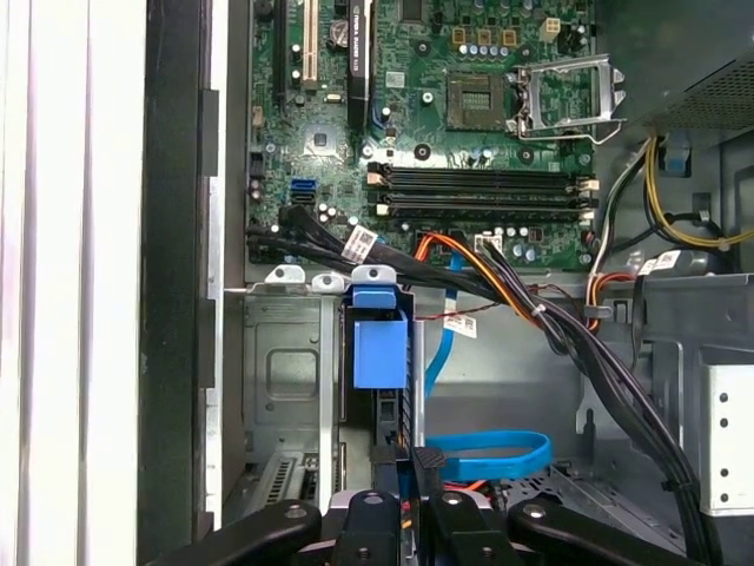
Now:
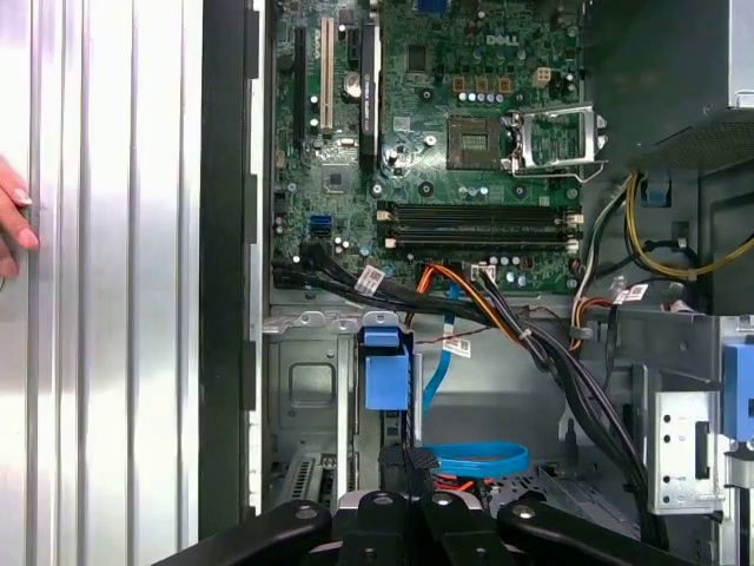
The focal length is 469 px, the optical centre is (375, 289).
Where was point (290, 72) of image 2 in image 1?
[269, 19]
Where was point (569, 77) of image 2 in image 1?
[581, 29]
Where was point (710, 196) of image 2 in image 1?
[734, 163]
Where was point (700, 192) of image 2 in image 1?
[722, 160]
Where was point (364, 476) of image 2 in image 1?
[352, 476]
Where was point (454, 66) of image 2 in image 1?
[453, 17]
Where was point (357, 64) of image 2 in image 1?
[345, 10]
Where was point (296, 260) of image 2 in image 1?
[274, 229]
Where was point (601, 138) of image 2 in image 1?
[618, 94]
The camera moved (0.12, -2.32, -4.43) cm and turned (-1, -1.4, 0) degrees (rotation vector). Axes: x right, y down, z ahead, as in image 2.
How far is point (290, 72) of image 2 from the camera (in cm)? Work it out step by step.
Same point in image 1: (269, 19)
Lens distortion: small
With the camera's turn undone = (269, 19) rotated by (1, 1.4, 0) degrees = (280, 9)
Disparity in y = 9 - 72 = -63 px
Pixels from centre = 9 - 289 = -280 px
Depth = (focal length * move down - pixels from centre * move ahead) / disparity = (469 * (-2.32) - (-280) * (-4.43)) / (-63) = (-1088.08 - 1240.4) / (-63) = -2328.48 / (-63) = 37.0 cm
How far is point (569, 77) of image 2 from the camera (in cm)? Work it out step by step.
Same point in image 1: (581, 29)
Lens distortion: small
With the camera's turn undone = (581, 29) rotated by (1, 1.4, 0) degrees = (597, 15)
Disparity in y = 15 - 77 = -62 px
Pixels from centre = 15 - 289 = -274 px
Depth = (focal length * move down - pixels from centre * move ahead) / disparity = (469 * (-2.32) - (-274) * (-4.43)) / (-62) = (-1088.08 - 1213.82) / (-62) = -2301.9 / (-62) = 37.1 cm
